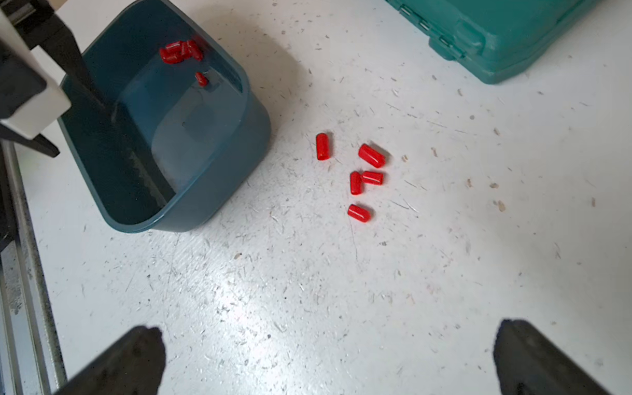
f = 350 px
(1) Is the spot at (x=572, y=107) farther from the camera than the spot at (x=247, y=393)? Return a boolean.
Solution: False
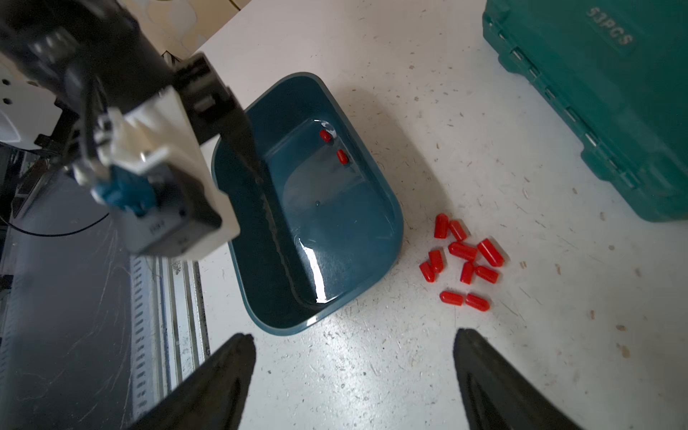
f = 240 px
(2) Is the spot at (x=345, y=96) farther from the camera than the green case at (x=595, y=111)? Return a boolean.
Solution: True
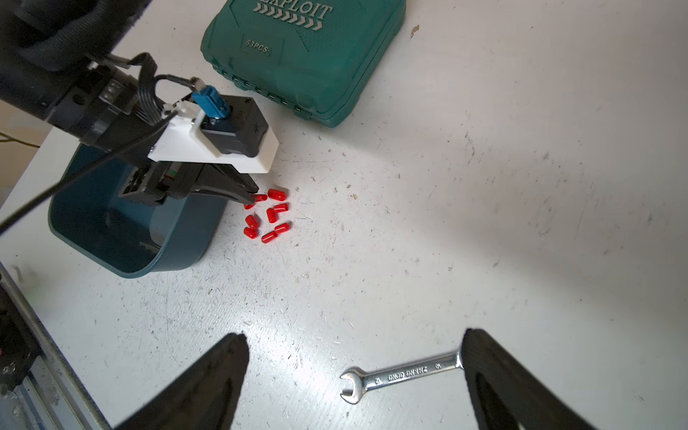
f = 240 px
(3) Is the spot at (x=438, y=107) farther from the camera than the spot at (x=86, y=86)? Return a boolean.
Solution: True
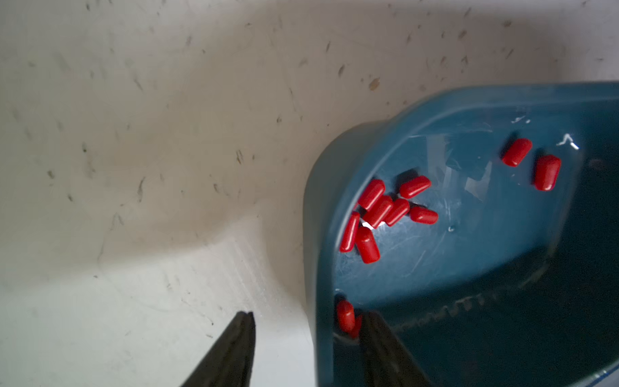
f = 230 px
(4) Is the table at (x=124, y=167) farther from the camera than the spot at (x=438, y=56)? Return a boolean.
Solution: False
